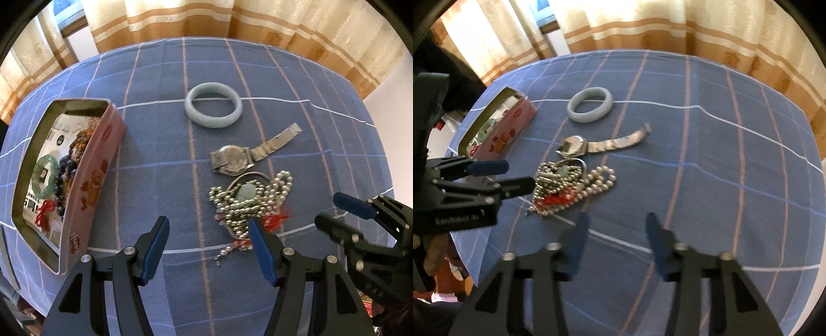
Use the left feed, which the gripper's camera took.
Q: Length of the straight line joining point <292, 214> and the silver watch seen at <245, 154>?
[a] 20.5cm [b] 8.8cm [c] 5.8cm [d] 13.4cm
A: b
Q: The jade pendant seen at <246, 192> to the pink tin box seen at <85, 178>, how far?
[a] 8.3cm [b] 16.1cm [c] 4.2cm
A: b
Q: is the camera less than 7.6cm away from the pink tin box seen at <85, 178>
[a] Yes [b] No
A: b
